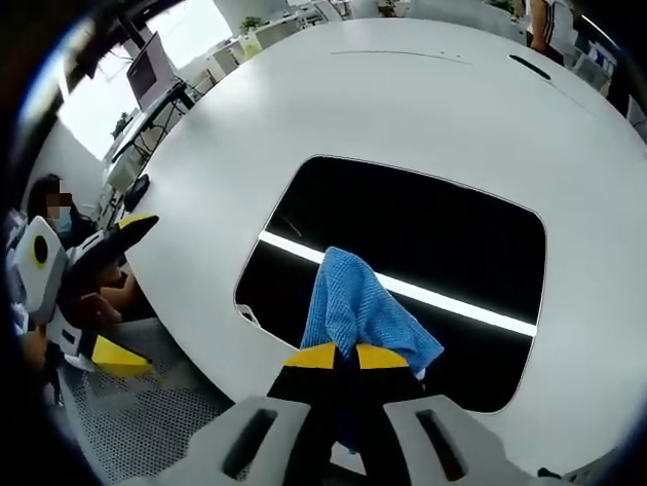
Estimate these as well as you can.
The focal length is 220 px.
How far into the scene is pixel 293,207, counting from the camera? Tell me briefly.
Pixel 293,207 has a depth from the camera of 18.6 centimetres.
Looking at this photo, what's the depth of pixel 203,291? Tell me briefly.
Pixel 203,291 lies at roughly 18.8 centimetres from the camera.
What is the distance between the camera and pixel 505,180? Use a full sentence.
From where the picture was taken, pixel 505,180 is about 13.7 centimetres away.
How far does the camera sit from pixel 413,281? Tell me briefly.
Pixel 413,281 is at a depth of 13.2 centimetres.
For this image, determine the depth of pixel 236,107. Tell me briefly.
The scene depth at pixel 236,107 is 35.1 centimetres.
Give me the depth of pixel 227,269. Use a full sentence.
Seen from the camera, pixel 227,269 lies at a depth of 18.8 centimetres.
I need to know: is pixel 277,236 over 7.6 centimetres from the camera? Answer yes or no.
Yes.
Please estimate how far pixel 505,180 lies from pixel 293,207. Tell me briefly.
From pixel 505,180 to pixel 293,207 it is 19.8 centimetres.
